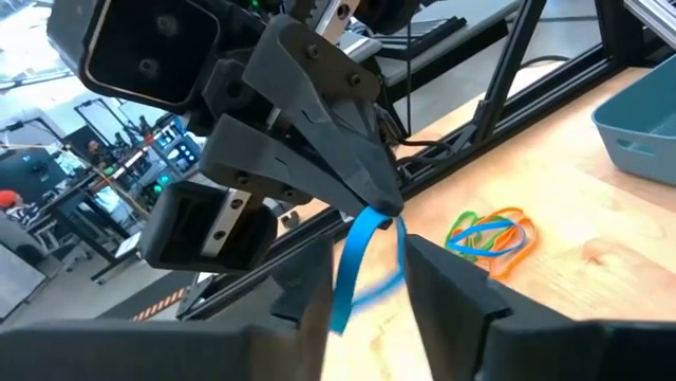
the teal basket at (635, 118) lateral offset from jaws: 0.285m to the right
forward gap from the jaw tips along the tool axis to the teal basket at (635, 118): 0.250m
